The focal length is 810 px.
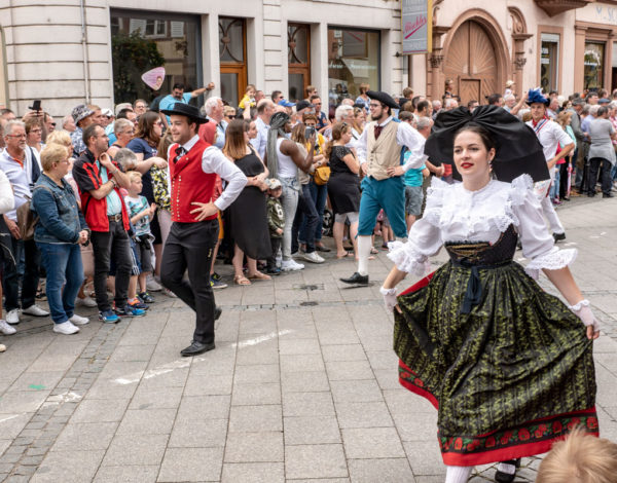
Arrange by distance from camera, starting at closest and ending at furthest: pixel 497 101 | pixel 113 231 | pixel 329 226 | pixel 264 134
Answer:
pixel 113 231, pixel 264 134, pixel 329 226, pixel 497 101

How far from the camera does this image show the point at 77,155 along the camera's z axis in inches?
376

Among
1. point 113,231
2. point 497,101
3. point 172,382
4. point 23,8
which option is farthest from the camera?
point 497,101

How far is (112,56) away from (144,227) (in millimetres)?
8128

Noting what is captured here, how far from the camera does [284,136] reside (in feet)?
31.7

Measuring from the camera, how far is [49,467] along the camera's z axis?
4.41 m

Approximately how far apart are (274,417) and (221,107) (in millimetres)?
5777

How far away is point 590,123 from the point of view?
1605 centimetres

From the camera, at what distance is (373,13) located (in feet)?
66.3

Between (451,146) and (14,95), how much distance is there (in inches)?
474

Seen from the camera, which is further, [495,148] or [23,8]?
[23,8]

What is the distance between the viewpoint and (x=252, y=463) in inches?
171

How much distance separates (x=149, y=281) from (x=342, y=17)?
1246 centimetres

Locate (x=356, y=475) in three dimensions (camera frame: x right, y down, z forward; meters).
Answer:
(0.25, 1.20, 4.18)

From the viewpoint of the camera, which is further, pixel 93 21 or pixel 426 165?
pixel 93 21

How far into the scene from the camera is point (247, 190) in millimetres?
8852

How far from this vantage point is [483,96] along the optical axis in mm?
25000

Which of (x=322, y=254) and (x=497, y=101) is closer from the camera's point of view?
(x=322, y=254)

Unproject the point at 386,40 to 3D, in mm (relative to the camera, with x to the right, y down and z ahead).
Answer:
(1989, -5150, 20844)

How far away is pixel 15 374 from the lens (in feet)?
19.9

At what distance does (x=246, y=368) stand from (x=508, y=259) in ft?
8.82

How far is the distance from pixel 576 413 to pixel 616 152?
15220 millimetres

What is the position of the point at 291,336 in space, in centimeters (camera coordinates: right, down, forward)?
(-14, 80, 684)
